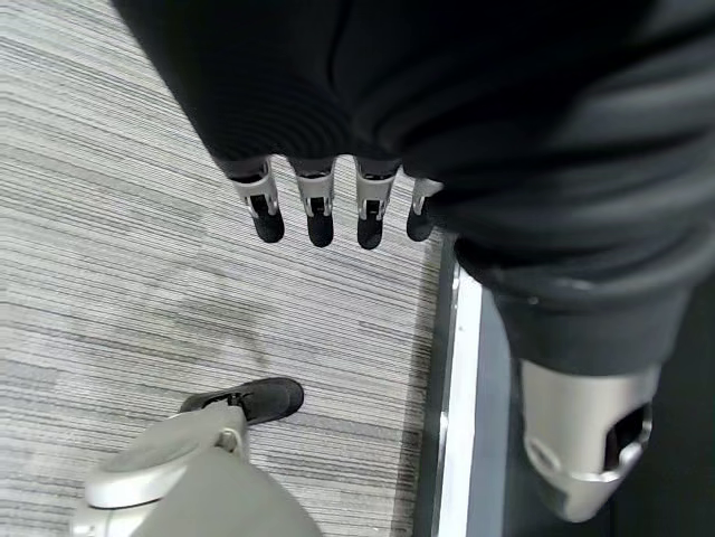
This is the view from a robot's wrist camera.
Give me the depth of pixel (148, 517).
0.183 m.
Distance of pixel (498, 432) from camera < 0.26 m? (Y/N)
N.
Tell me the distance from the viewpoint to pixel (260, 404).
0.558 m.
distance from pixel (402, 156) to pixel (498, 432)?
0.579 m.
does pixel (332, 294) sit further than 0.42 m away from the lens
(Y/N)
Y.
